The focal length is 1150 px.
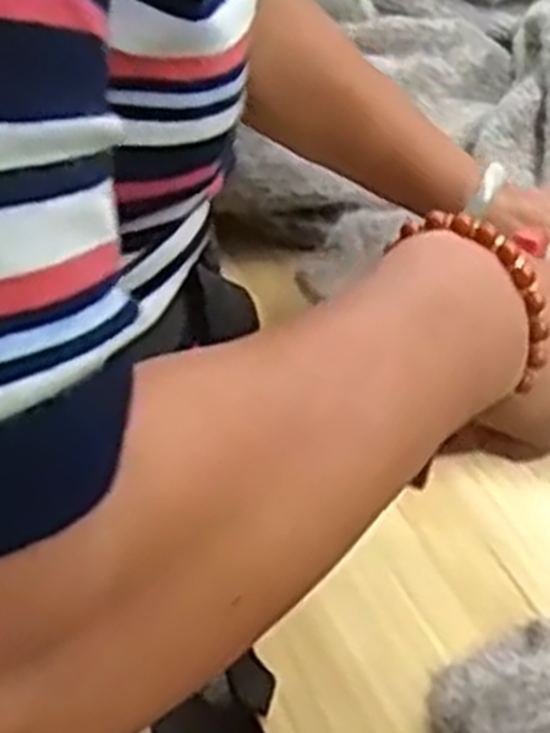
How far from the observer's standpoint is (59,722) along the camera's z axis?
23.2 cm

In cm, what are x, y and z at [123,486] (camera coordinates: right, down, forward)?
(-2.9, 2.3, 22.5)

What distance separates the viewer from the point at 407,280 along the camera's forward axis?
1.124ft

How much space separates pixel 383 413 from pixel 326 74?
32.2cm

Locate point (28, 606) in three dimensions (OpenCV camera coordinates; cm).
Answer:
(-4.4, 4.3, 21.6)

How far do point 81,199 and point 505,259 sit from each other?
199mm

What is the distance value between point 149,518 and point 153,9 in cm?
12.2

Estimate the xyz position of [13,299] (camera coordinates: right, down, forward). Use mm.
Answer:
(-44, -12, 197)

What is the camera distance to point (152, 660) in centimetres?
24.3

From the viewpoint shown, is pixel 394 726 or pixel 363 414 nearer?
pixel 363 414

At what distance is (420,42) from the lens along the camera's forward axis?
2.702 feet

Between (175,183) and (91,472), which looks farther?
(175,183)

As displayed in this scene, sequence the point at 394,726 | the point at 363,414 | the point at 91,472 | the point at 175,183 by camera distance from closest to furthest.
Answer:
the point at 91,472
the point at 363,414
the point at 175,183
the point at 394,726

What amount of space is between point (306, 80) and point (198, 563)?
0.384m

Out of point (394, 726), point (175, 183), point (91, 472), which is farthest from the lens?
point (394, 726)

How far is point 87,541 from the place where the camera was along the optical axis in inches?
8.68

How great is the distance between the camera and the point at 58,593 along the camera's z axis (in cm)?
22.0

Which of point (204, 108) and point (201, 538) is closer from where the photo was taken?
point (201, 538)

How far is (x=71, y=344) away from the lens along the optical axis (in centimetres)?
20.8

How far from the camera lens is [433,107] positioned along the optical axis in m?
0.802

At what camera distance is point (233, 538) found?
252 millimetres

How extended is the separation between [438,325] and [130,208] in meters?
0.095

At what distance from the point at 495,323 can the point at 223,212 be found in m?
0.429
